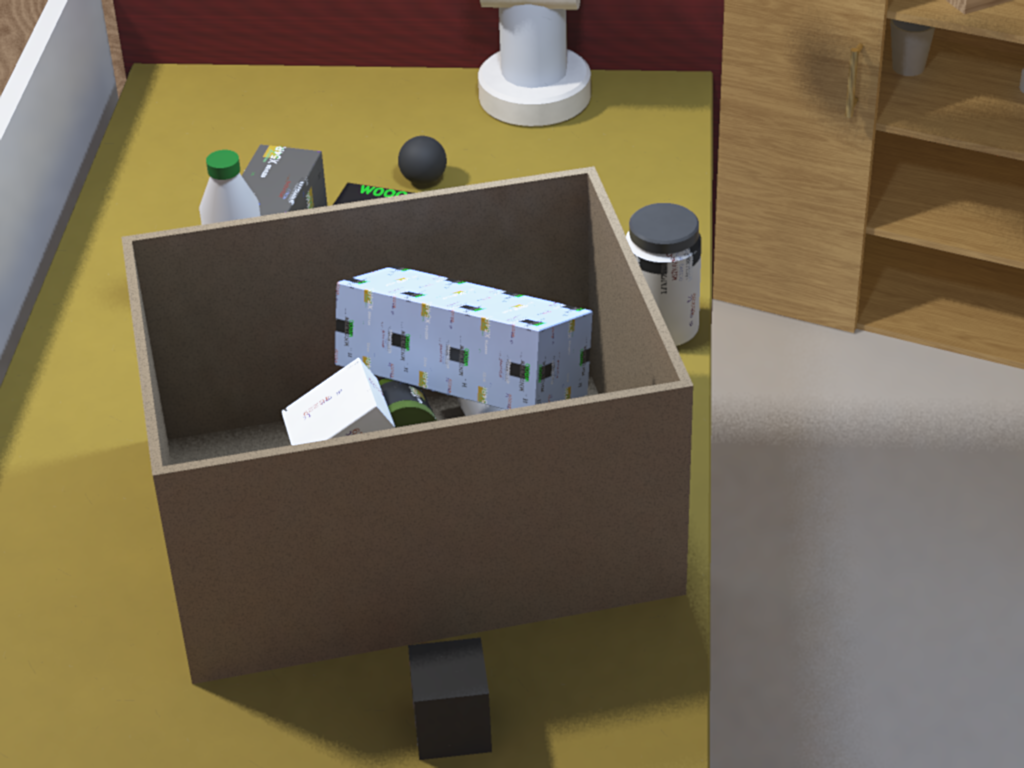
Tell me how far into the scene the box at 339,407 sits, measured from the camera.
Approx. 1.58m.
I need the actual distance from the ball at 422,160 to the block at 450,698, not the on-screen one.
Approx. 0.75m.
Can you tell if the block at 450,698 is more than 0.8m away from the camera? Yes or no?
Yes.
Tell me how far into the scene point 518,547 sits, measured from the camera.
Approx. 1.61m.
